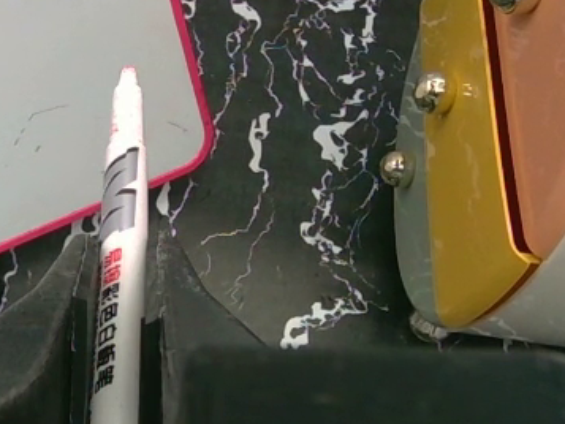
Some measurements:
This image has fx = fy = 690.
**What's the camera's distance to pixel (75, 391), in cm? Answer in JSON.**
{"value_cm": 9.4}

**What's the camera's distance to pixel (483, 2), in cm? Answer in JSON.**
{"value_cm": 34.6}

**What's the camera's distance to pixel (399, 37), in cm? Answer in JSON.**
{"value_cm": 56.8}

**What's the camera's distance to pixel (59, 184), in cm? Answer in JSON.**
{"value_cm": 40.6}

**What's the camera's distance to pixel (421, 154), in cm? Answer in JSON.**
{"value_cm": 41.6}

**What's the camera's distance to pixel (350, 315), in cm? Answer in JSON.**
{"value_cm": 44.7}

